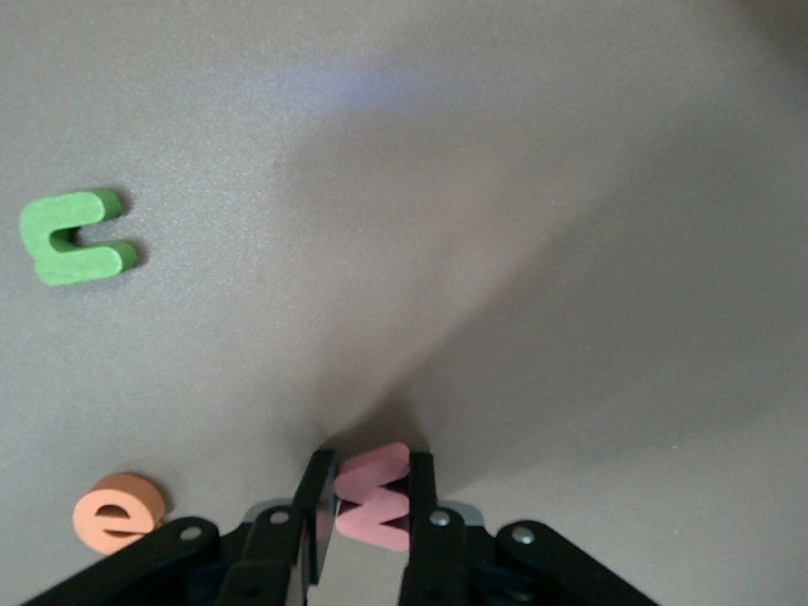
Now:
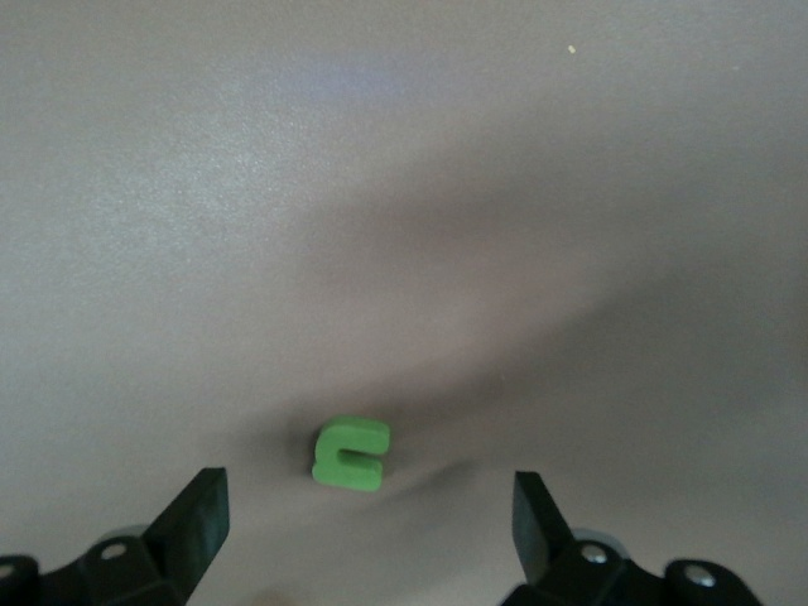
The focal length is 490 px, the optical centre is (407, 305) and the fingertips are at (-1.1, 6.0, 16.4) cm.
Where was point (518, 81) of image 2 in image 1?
out of view
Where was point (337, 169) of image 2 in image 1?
out of view
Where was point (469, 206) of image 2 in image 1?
out of view
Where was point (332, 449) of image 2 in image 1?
[42, 234]
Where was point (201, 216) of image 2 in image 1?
out of view
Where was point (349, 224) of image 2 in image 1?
out of view
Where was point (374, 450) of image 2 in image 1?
[88, 219]
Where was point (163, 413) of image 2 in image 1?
out of view
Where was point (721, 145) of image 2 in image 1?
out of view
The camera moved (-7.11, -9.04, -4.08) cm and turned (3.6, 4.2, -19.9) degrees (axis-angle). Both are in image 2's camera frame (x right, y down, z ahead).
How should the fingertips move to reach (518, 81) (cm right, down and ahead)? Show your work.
Same point in image 1: out of view, so can't triangulate
Estimated depth: about 14.9 cm
Right of the camera = (x - centre x) * depth / focal length = (518 - 407) * 14.9 / 490 = 3.4 cm
Down from the camera = (y - centre y) * depth / focal length = (81 - 305) * 14.9 / 490 = -6.8 cm
From the fingertips = (right, down, depth) - fingertips = (3.4, -6.8, 14.9) - (-1.1, 6.0, 16.4) = (4.5, -12.8, -1.5) cm
Would the fingertips close on that exact spot? no
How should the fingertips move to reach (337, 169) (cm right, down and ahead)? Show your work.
Same point in image 1: out of view, so can't triangulate
Estimated depth: about 15.5 cm
Right of the camera = (x - centre x) * depth / focal length = (337 - 407) * 15.5 / 490 = -2.2 cm
Down from the camera = (y - centre y) * depth / focal length = (169 - 305) * 15.5 / 490 = -4.3 cm
From the fingertips = (right, down, depth) - fingertips = (-2.2, -4.3, 15.5) - (-1.1, 6.0, 16.4) = (-1.1, -10.3, -0.9) cm
Would the fingertips close on that exact spot? no
